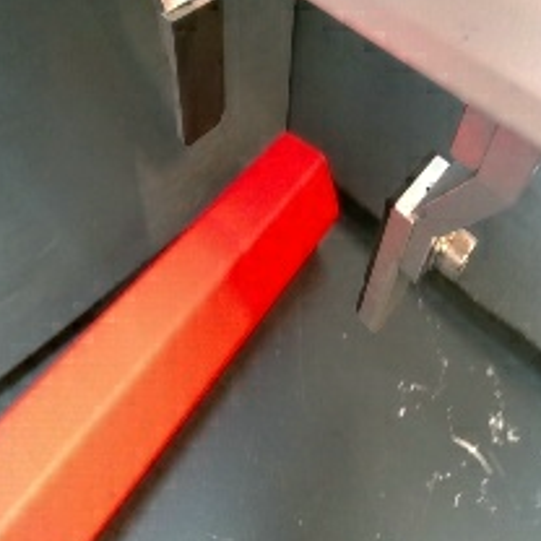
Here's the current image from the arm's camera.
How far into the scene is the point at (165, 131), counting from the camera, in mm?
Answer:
179mm
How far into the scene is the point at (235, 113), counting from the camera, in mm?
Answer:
200mm
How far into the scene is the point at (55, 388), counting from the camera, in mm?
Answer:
112mm
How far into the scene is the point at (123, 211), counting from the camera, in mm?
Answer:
169mm
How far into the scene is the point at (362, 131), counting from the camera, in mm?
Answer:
198mm
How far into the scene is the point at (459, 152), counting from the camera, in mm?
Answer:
95mm
